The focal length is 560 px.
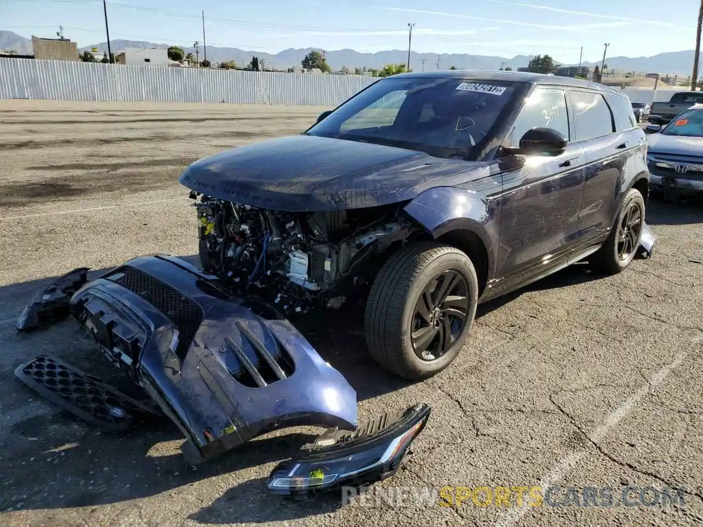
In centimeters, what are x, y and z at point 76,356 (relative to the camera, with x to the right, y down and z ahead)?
(-176, 59, 360)

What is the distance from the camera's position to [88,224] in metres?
6.64

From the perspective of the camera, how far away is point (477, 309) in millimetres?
4723

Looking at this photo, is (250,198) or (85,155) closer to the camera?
(250,198)

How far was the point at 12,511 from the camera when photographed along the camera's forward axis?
2.33m

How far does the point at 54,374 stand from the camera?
316cm

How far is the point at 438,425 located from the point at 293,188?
1.53 m

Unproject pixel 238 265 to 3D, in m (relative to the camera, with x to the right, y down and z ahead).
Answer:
(-0.73, 0.01, 3.65)

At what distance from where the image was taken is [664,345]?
4.20 m

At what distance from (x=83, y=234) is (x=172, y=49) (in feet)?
221

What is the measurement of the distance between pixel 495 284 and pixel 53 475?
9.37 ft

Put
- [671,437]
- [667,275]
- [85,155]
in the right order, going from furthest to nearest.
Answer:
[85,155]
[667,275]
[671,437]

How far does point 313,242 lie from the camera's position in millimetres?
3264

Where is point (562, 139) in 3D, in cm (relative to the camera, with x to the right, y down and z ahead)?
(139, -82, 370)

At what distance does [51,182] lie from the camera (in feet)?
29.4

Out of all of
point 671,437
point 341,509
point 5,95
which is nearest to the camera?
point 341,509

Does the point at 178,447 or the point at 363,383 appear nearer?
the point at 178,447

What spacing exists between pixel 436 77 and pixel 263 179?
2018 mm

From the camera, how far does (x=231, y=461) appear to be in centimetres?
272

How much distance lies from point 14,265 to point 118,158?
7040 mm

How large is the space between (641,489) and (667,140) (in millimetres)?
8512

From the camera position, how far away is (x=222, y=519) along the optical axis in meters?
2.37

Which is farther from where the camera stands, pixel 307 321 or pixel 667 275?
pixel 667 275
